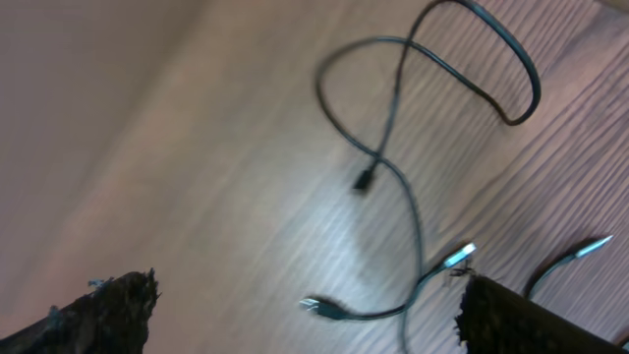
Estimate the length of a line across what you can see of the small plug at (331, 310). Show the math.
Real size: about 5.0 cm
Endpoints: (301, 300), (349, 316)
Size in the image = sqrt((349 - 301)^2 + (316 - 300)^2) = 51 px
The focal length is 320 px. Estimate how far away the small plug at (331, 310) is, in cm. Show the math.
Depth = focal length * real size / size in the image = 320 * 5.0 / 51 = 31.4 cm
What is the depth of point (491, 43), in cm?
31.0
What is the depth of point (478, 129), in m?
0.303
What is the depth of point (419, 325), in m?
0.293
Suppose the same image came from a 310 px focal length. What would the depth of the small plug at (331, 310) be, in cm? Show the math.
Depth = focal length * real size / size in the image = 310 * 5.0 / 51 = 30.4 cm
